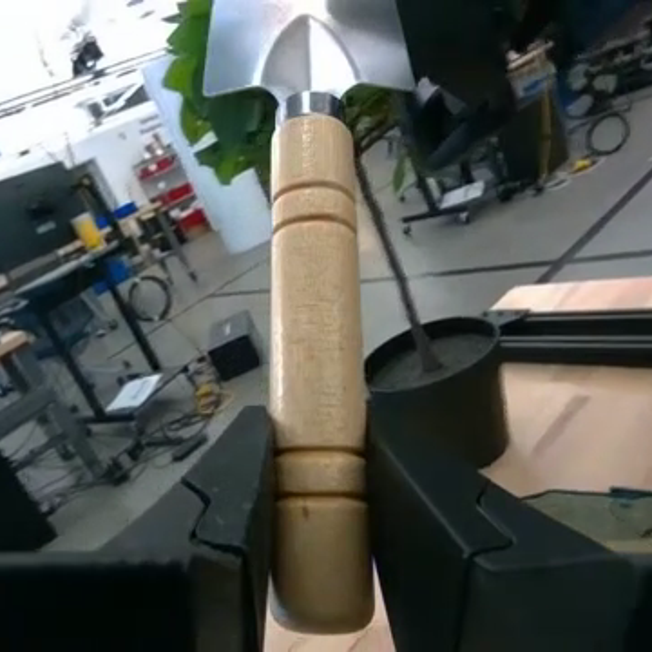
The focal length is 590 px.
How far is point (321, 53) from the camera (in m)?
0.131
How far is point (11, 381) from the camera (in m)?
2.908
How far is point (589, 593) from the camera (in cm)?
4.1
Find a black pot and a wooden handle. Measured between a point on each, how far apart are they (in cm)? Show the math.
Black pot: at (442, 406), depth ≈ 44.8 cm
Wooden handle: at (325, 605), depth ≈ 8.7 cm
Difference across the image ≈ 12.8 cm
Depth difference = 44.8 - 8.7 = 36.1 cm
Total distance = √(difference across the image² + depth difference²) = √(12.8² + 36.1²) = 38.3 cm
